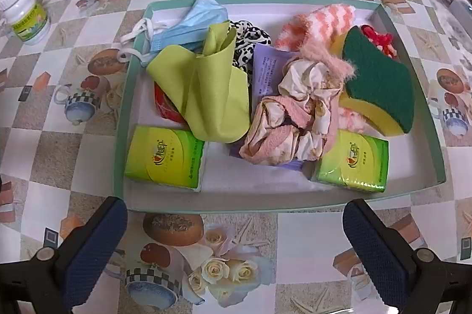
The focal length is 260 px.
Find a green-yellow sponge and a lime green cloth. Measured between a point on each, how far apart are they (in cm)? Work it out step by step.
Green-yellow sponge: pixel (379, 90), depth ≈ 19.4 cm
Lime green cloth: pixel (203, 85), depth ≈ 17.7 cm
Gap across the image ≈ 14.4 cm
Depth gap = 19.4 - 17.7 = 1.7 cm
Total distance = √(gap across the image² + depth gap²) = √(14.4² + 1.7²) = 14.5 cm
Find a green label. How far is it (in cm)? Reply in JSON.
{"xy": [29, 26], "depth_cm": 28.0}
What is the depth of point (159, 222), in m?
0.206
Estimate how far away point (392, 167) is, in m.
0.213
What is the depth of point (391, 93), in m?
0.199
